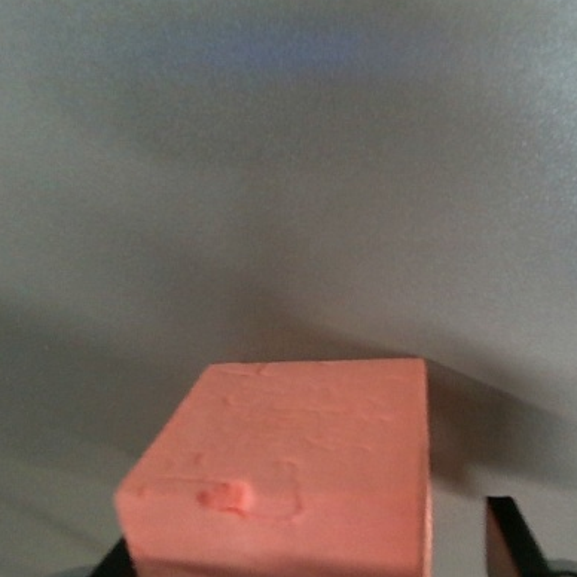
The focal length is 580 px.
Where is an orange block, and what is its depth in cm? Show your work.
Location: (274, 512)
Endpoints: (118, 510), (430, 510)
Size in pixels = 430 - 118 = 312 px
Actual size ≈ 5.8 cm
Distance = focal length × actual size / size in pixels = 580 × 5.8 / 312 = 10.8 cm
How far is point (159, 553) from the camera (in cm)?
10.9
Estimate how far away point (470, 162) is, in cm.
13.3
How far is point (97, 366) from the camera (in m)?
0.16
